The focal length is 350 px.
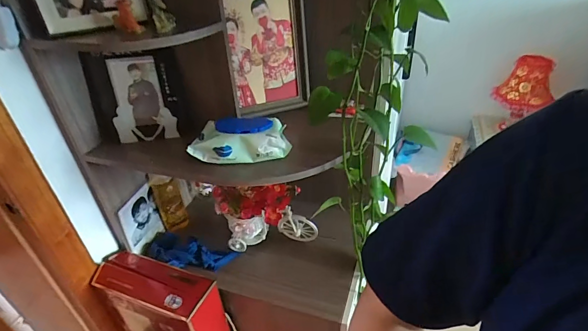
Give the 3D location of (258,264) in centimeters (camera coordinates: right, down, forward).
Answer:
(-9.7, 27.2, 95.4)

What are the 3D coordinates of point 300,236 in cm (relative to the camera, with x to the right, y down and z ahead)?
(1.8, 20.0, 98.1)

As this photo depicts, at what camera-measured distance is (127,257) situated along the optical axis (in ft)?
2.873

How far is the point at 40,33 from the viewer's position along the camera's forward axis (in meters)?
0.605

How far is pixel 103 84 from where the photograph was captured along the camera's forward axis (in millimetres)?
734

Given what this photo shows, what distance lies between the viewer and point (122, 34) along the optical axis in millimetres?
610

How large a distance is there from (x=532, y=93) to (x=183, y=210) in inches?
75.24

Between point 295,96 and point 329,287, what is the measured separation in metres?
0.503

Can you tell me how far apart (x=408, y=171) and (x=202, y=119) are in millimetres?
1376

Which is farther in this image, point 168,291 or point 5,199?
point 168,291

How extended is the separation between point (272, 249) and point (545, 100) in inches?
70.95

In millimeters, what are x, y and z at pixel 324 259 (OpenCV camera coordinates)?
(86, 265, 980)

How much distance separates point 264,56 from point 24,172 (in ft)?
1.748

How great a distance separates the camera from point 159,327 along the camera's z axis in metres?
0.812

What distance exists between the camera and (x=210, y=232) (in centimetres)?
111.5

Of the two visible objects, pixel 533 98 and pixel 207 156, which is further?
pixel 533 98

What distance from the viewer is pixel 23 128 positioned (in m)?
0.697

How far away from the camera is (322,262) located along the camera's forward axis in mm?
971

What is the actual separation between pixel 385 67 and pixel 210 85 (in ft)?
1.234

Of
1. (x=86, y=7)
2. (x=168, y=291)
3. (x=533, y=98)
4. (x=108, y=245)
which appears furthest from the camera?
(x=533, y=98)

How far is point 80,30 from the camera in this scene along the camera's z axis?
23.80 inches

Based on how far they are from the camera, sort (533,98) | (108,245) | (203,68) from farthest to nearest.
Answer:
(533,98), (108,245), (203,68)
